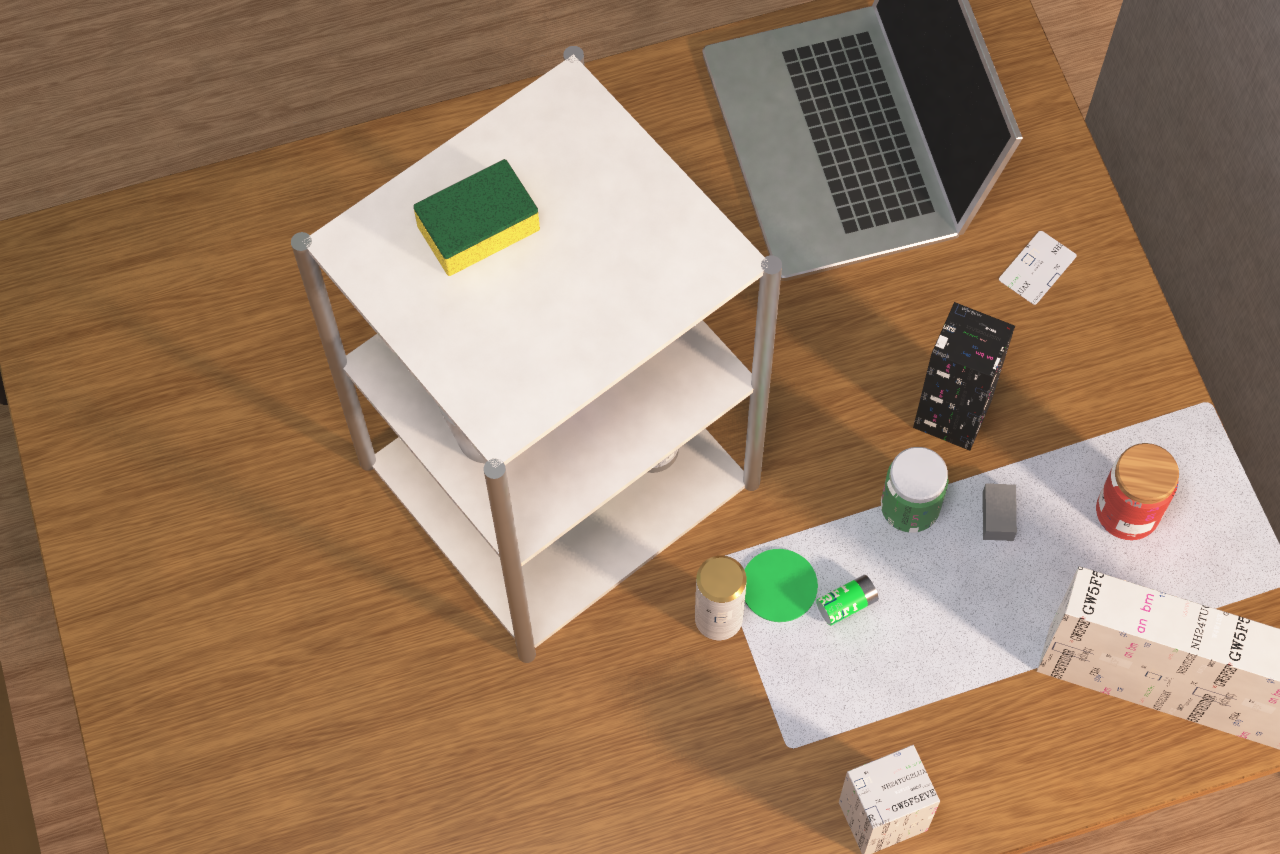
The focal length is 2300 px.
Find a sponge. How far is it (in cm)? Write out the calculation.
Pixel: (477, 217)
Opposite edges: (427, 242), (526, 191)
Size in the image = √((526 - 427)² + (242 - 191)²) = 111 px
Real size ≈ 10.3 cm
Distance = focal length · real size / size in the image = 2300 · 10.3 / 111 = 213.4 cm
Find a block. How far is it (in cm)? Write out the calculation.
Pixel: (999, 512)
Opposite edges: (999, 484), (1000, 539)
Size in the image = √((1000 - 999)² + (539 - 484)²) = 55 px
Real size ≈ 6.4 cm
Distance = focal length · real size / size in the image = 2300 · 6.4 / 55 = 267.6 cm
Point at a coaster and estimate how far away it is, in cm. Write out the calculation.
Pixel: (780, 585)
Opposite edges: (781, 549), (781, 621)
Size in the image = 621 - 549 = 72 px
Real size ≈ 8.3 cm
Distance = focal length · real size / size in the image = 2300 · 8.3 / 72 = 265.1 cm
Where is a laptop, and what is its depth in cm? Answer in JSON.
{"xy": [864, 130], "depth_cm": 278.7}
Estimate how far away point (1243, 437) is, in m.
3.161
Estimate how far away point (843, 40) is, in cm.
283.8
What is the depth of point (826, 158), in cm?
277.1
